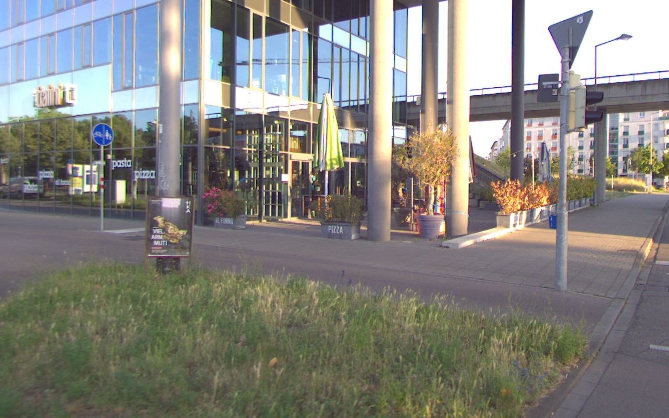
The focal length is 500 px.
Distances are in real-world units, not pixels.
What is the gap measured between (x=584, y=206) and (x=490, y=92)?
11.2 m

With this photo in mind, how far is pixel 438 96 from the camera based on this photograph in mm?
17058

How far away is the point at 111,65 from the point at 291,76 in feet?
21.3

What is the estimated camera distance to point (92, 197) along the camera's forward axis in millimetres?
33869

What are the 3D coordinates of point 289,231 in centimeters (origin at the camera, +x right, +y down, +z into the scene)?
(-123, 60, 1414)

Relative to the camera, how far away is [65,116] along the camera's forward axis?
814 inches

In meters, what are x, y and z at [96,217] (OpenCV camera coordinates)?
(-8.66, 0.25, 19.14)

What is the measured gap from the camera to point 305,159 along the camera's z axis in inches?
782

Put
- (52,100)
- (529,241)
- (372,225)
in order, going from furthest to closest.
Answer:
(52,100) > (372,225) > (529,241)

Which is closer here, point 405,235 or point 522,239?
point 522,239

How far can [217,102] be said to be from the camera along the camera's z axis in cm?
1633

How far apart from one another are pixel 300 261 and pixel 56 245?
5328 millimetres

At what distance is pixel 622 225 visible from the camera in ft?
49.6

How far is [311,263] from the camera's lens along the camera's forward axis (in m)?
8.93

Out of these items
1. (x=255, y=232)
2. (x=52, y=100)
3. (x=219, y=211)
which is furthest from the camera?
(x=52, y=100)

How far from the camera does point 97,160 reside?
41094mm

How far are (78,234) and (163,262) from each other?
254 inches

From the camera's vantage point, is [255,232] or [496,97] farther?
[496,97]

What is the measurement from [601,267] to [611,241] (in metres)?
3.19

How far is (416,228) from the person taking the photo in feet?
49.7

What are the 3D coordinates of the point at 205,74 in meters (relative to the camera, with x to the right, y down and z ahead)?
(-4.02, -4.09, 15.86)

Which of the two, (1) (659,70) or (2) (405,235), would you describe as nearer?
(2) (405,235)

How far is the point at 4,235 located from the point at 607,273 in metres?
13.3
